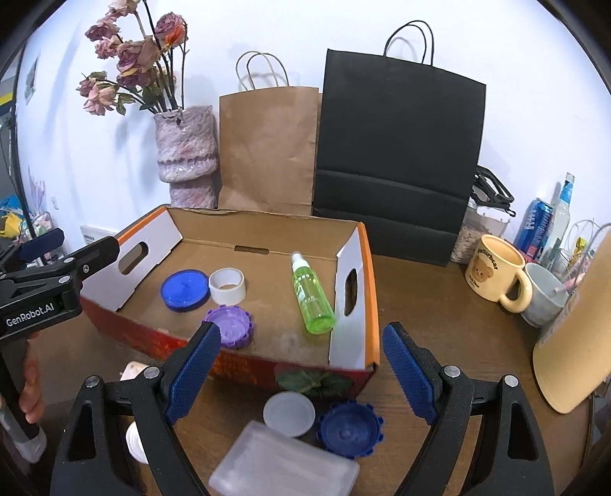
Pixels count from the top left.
From this vantage point, how far off is the point at (402, 432)?
[a] 7.7 cm
[b] 2.1 cm
[c] 4.0 cm
[d] 14.8 cm
d
quick check: the point at (314, 132) or the point at (368, 300) closer to cam?
[a] the point at (368, 300)
[b] the point at (314, 132)
a
Which is nearer in depth, the point at (495, 236) or the point at (358, 89)?
[a] the point at (495, 236)
[b] the point at (358, 89)
b
The point at (319, 274): less than 25 cm from camera?
[a] No
[b] Yes
a
What's the camera's distance to the point at (256, 276)?
[a] 59.0 cm
[b] 31.7 cm
[c] 17.0 cm
b
